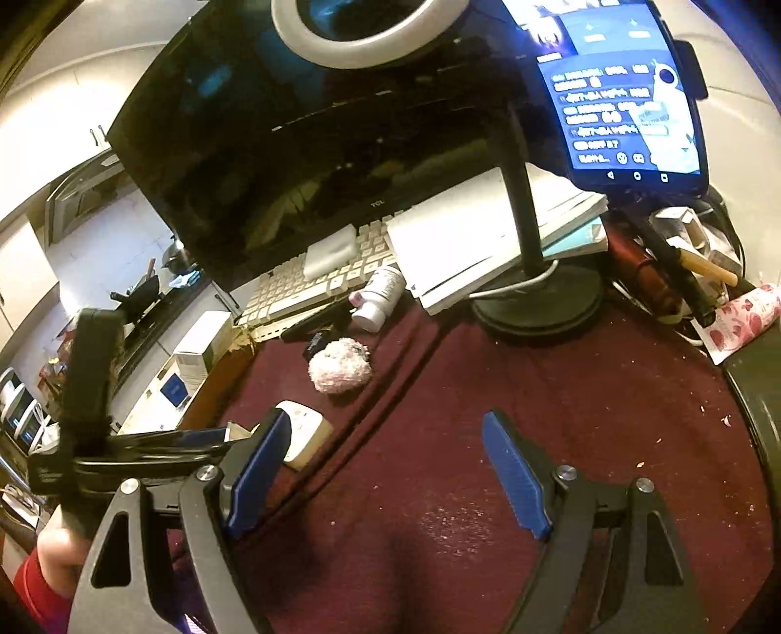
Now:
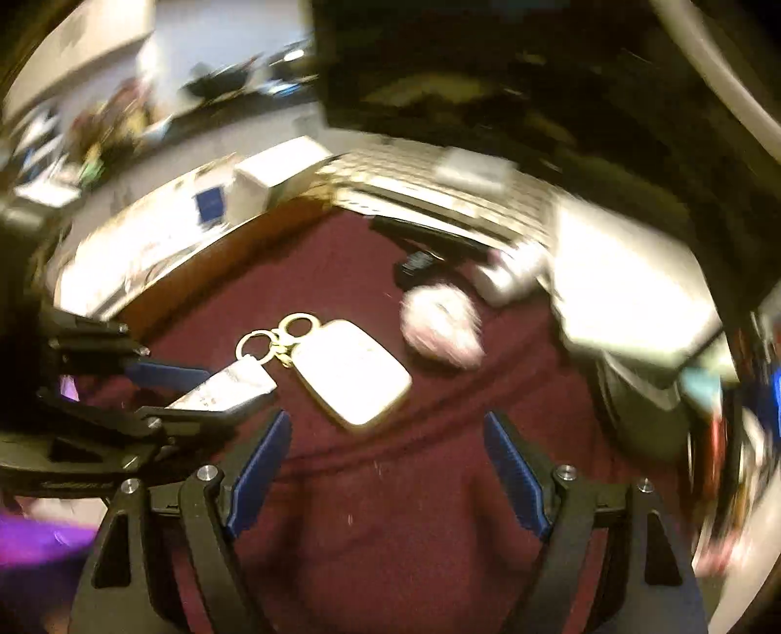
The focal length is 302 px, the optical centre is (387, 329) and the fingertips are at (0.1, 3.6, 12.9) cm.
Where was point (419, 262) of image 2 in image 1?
[316, 340]
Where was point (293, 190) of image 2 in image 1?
[221, 349]
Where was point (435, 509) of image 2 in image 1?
[390, 489]
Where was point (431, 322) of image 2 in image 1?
[323, 368]
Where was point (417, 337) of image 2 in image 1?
[321, 384]
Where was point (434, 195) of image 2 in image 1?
[312, 290]
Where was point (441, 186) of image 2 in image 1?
[314, 280]
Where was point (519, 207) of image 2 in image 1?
[369, 252]
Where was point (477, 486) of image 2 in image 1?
[415, 458]
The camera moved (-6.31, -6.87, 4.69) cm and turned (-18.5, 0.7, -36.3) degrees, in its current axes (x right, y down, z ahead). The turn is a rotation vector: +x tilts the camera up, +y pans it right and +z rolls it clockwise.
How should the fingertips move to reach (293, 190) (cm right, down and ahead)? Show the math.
Same point in image 1: (221, 349)
Lens distortion: large, but it mostly cancels out here
Corrected for the turn = (221, 349) rotated by (18.5, -0.7, 36.3) degrees = (256, 140)
Disparity in y = 140 - 190 = -50 px
Pixels from centre = 140 - 329 = -189 px
Depth = (focal length × move down - pixels from centre × move ahead) / disparity = (302 × (-6.87) - (-189) × 4.69) / (-50) = (-2074.74 - (-886.41)) / (-50) = -1188.33 / (-50) = 23.8 cm
Right of the camera ≈ -8.4 cm
Down from the camera ≈ -12.3 cm
Offset = (right, down, depth) - fingertips = (-8.4, -12.3, 23.8) - (0.1, 3.6, 12.9) = (-8.5, -15.9, 10.9) cm
Would the fingertips close on that exact spot? no
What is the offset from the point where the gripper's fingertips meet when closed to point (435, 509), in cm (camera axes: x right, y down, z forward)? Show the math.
Same point in image 1: (390, 489)
Lens distortion: too large to triangulate
Depth ≈ 13.0 cm
Right of the camera ≈ 2.4 cm
Down from the camera ≈ 9.0 cm
Offset = (right, down, depth) - fingertips = (2.4, 9.0, 13.0) - (0.1, 3.6, 12.9) = (2.3, 5.4, 0.1) cm
Would the fingertips close on that exact spot? no
